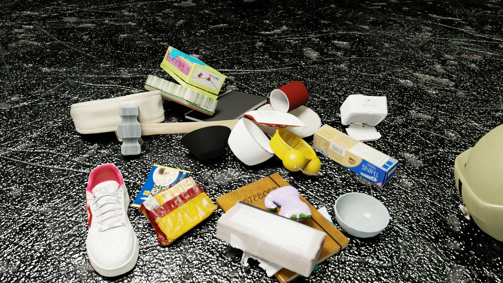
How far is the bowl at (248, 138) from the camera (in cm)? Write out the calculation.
Endpoints: (235, 124), (270, 158)
True span ≈ 11.6 cm
Apparent span = sqrt((270 - 235)^2 + (158 - 124)^2) = 49 px
Focal length ≈ 360 px
Distance from the camera = focal length * true span / apparent span = 360 * 11.6 / 49 = 85.2 cm
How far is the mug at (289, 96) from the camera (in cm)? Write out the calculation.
Endpoints: (270, 105), (307, 89)
True span ≈ 11.3 cm
Apparent span = sqrt((307 - 270)^2 + (105 - 89)^2) = 40 px
Distance from the camera = focal length * true span / apparent span = 360 * 11.3 / 40 = 101.7 cm
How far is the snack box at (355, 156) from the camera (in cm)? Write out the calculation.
Endpoints: (314, 134), (393, 175)
True span ≈ 21.8 cm
Apparent span = sqrt((393 - 314)^2 + (175 - 134)^2) = 89 px
Distance from the camera = focal length * true span / apparent span = 360 * 21.8 / 89 = 88.2 cm
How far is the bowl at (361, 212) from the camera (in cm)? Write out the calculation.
Endpoints: (335, 214), (389, 215)
True span ≈ 10.9 cm
Apparent span = sqrt((389 - 335)^2 + (215 - 214)^2) = 54 px
Distance from the camera = focal length * true span / apparent span = 360 * 10.9 / 54 = 72.7 cm
